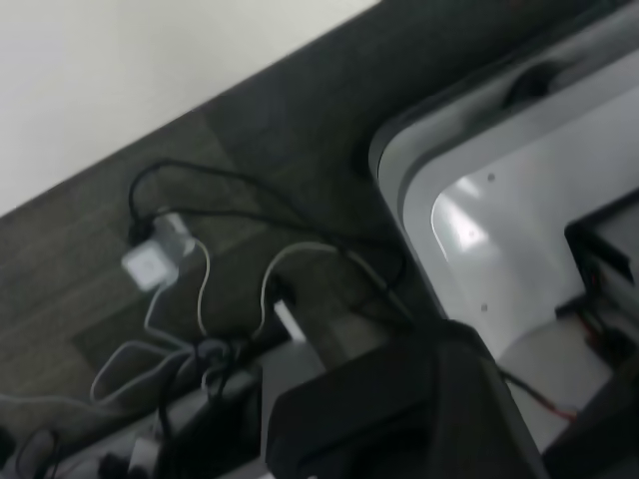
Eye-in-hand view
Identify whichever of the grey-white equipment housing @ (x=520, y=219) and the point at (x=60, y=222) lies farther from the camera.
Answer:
The point at (x=60, y=222).
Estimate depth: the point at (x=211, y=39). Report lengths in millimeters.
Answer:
The point at (x=211, y=39) sits about 363 mm away.
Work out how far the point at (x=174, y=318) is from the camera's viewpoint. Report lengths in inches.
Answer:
Estimated at 46.4 in.
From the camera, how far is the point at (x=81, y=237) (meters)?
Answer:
1.153 m, roughly.
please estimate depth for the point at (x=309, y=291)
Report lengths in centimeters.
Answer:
Roughly 117.3 cm.
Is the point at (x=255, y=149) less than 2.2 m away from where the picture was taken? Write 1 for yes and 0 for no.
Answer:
1
